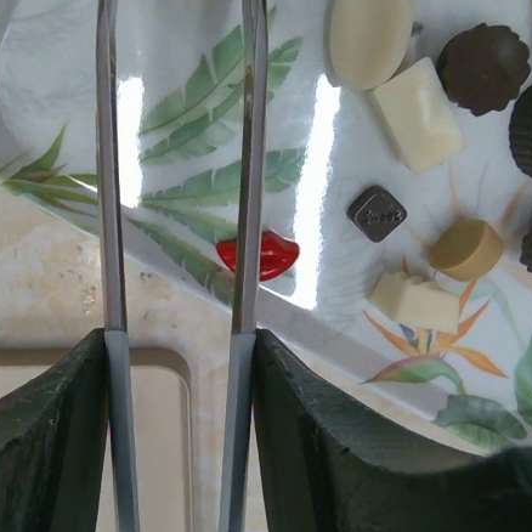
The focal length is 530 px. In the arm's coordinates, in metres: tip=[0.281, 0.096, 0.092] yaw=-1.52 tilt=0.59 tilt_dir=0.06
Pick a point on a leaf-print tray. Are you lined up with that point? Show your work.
Leaf-print tray: at (520, 380)
Spot straight below the gripper: (186, 275)
Offset right in the image ≈ 0.154 m
Offset up in the image ≈ -0.055 m
Image right, in the arm's axes = (cos(yaw), sin(yaw)) = (cos(-1.52), sin(-1.52)) = (0.051, -0.999)
Image up, in the arm's axes = (-sin(yaw), cos(yaw)) = (0.999, 0.051)
Move = offset right × image right + offset up × image up = 0.154 × (0.051, -0.999) + (-0.055) × (0.999, 0.051) = (-0.047, -0.157) m
Goal = tip + move = (0.281, 0.096) + (-0.047, -0.157) = (0.234, -0.061) m
Distance to move = √((-0.047)² + (-0.157)²) = 0.164 m
Lined up (within 0.02 m)? 0.164 ≥ 0.02, so no
